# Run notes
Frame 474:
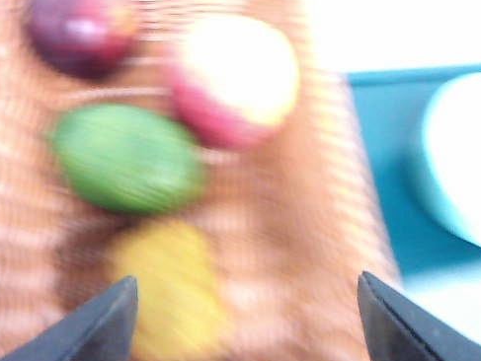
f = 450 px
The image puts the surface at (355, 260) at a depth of 22.3 cm.
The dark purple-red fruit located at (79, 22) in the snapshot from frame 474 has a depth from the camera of 24.3 cm.
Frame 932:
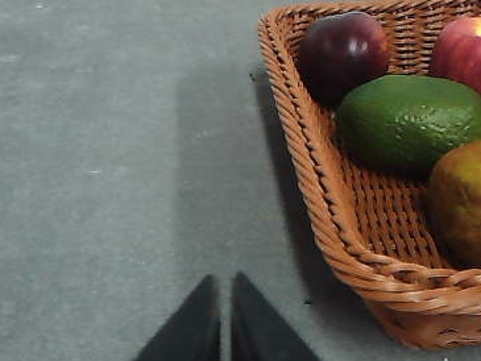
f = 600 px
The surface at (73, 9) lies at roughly 61.3 cm from the camera.
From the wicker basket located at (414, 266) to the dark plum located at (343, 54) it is 19.4 cm.
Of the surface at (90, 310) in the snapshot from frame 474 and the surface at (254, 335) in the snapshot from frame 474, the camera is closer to the surface at (90, 310) in the snapshot from frame 474.
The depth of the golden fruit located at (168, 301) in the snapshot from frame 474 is 21.0 cm.
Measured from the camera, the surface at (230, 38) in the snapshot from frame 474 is 24.1 cm away.
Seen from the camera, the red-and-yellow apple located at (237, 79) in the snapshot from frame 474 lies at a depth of 23.4 cm.
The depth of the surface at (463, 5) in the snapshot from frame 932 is 43.5 cm.
